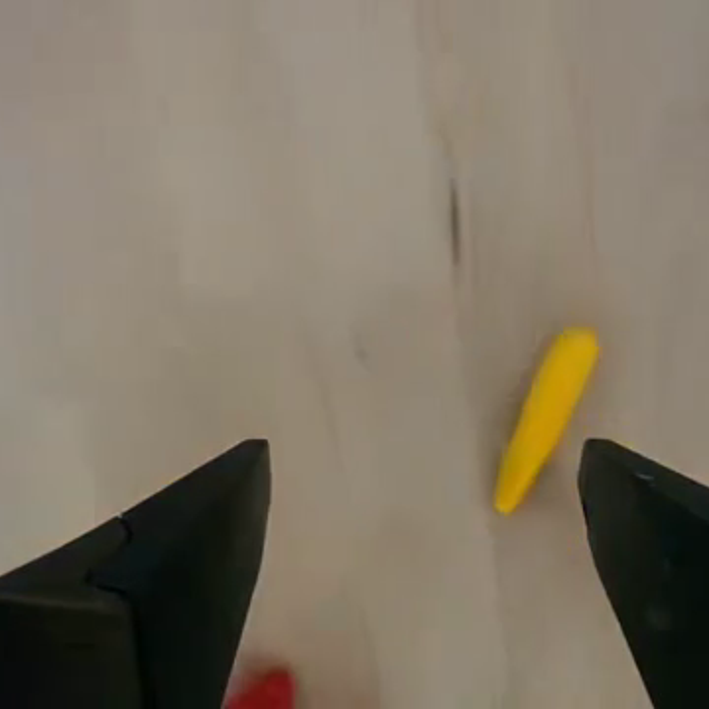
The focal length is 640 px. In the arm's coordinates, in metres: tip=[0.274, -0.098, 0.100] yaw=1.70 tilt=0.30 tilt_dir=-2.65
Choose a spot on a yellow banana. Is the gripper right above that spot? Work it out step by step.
Yellow banana: at (544, 418)
Going straight down, the gripper lands at: (418, 393)
Offset right in the picture ≈ 0.041 m
Offset up in the picture ≈ -0.007 m
Picture right, in the arm's axes = (cos(yaw), sin(yaw)) = (cos(1.70), sin(1.70)) = (-0.129, 0.992)
Picture up, in the arm's axes = (-sin(yaw), cos(yaw)) = (-0.992, -0.129)
Move = offset right × picture right + offset up × picture up = 0.041 × (-0.129, 0.992) + (-0.007) × (-0.992, -0.129) = (0.002, 0.042) m
New position = tip + move = (0.274, -0.098) + (0.002, 0.042) = (0.276, -0.056) m
Length of the move = √(0.002² + 0.042²) = 0.042 m
Lined up (within 0.02 m)? 0.042 ≥ 0.02, so no
